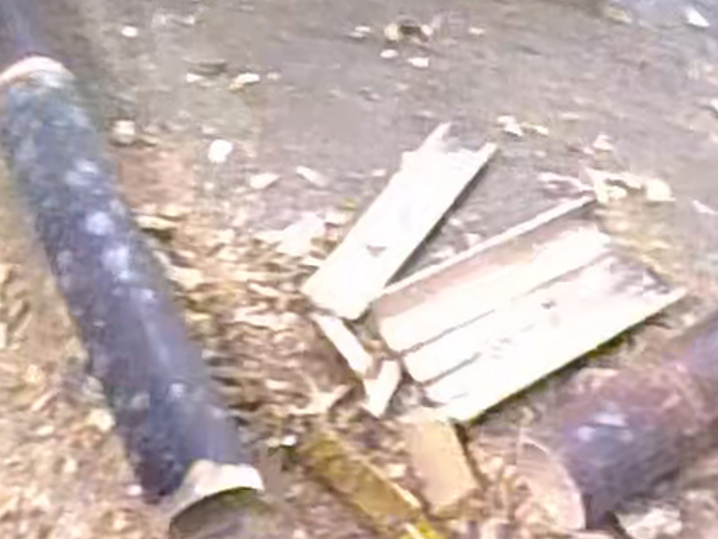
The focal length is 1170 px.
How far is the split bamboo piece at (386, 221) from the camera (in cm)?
85.0
